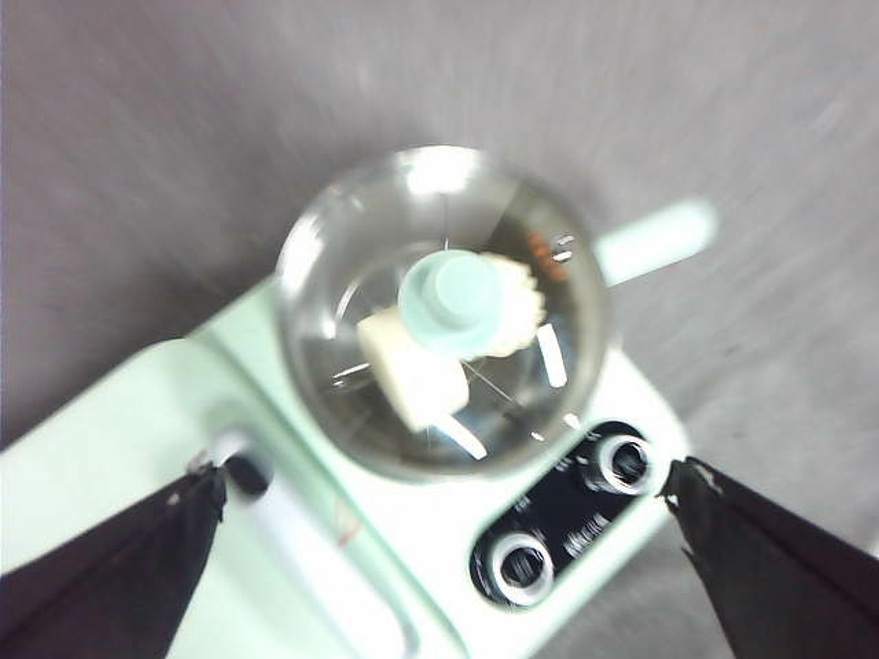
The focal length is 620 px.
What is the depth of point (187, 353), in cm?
31.4
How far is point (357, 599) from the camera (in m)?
0.269
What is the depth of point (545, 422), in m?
0.288
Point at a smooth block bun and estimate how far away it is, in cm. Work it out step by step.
Position in the image: (409, 372)
Edges: (380, 310), (445, 417)
Size in pixels = √((445 − 380)² + (417 − 310)²) = 125 px
Physical size ≈ 6.0 cm
Depth = focal length × physical size ÷ size in pixels = 620 × 6.0 ÷ 125 = 29.8 cm
